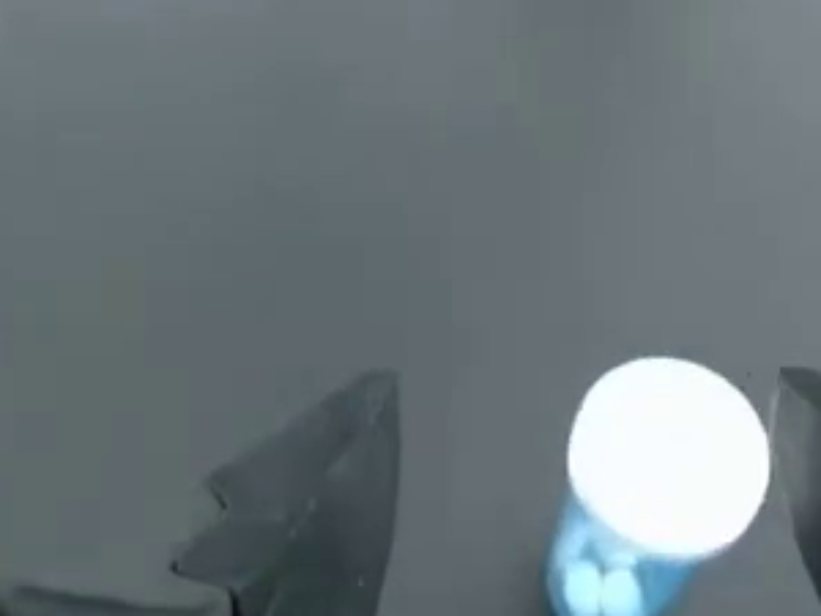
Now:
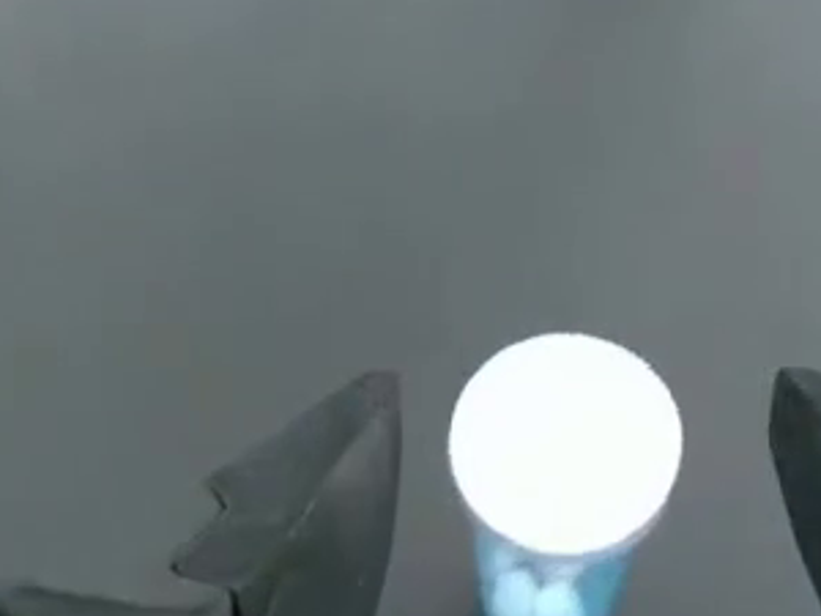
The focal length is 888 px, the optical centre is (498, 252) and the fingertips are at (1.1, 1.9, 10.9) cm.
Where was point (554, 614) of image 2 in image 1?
[616, 599]
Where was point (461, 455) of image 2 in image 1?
[582, 464]
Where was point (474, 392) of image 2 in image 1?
[590, 410]
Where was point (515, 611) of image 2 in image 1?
[585, 595]
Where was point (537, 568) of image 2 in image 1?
[600, 556]
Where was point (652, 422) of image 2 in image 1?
[741, 440]
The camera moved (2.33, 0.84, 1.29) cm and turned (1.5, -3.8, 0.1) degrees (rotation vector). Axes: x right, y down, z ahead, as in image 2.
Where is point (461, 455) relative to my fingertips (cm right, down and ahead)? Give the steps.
Match in image 1: (582, 464)
Lens distortion: small
With the camera's turn undone = (582, 464) rotated by (-1.5, 3.8, -0.1) degrees = (643, 490)
Disparity in x = 643 − 461 = 182 px
Pixels from centre = 643 − 498 = 145 px
Depth = (focal length × move right − pixels from centre × move ahead) / disparity = (888 × 2.33 − 145 × 1.29) / 182 = (2069.04 − 187.05) / 182 = 1881.99 / 182 = 10.3 cm
Right of the camera = (x − centre x) × depth / focal length = (461 − 498) × 10.3 / 888 = -0.4 cm
Down from the camera = (y − centre y) × depth / focal length = (455 − 252) × 10.3 / 888 = 2.4 cm
From the fingertips = (right, down, depth) − fingertips = (-0.4, 2.4, 10.3) − (1.1, 1.9, 10.9) = (-1.5, 0.5, -0.6) cm
Between the fingers? yes
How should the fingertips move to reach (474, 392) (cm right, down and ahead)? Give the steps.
Match in image 1: (590, 410)
Lens distortion: small
With the camera's turn undone = (590, 410) rotated by (-1.5, 3.8, -0.1) degrees = (651, 435)
Disparity in x = 651 − 474 = 177 px
Pixels from centre = 651 − 498 = 153 px
Depth = (focal length × move right − pixels from centre × move ahead) / disparity = (888 × 2.33 − 153 × 1.29) / 177 = (2069.04 − 197.37) / 177 = 1871.67 / 177 = 10.6 cm
Right of the camera = (x − centre x) × depth / focal length = (474 − 498) × 10.6 / 888 = -0.3 cm
Down from the camera = (y − centre y) × depth / focal length = (392 − 252) × 10.6 / 888 = 1.7 cm
From the fingertips = (right, down, depth) − fingertips = (-0.3, 1.7, 10.6) − (1.1, 1.9, 10.9) = (-1.4, -0.2, -0.3) cm
Between the fingers? yes
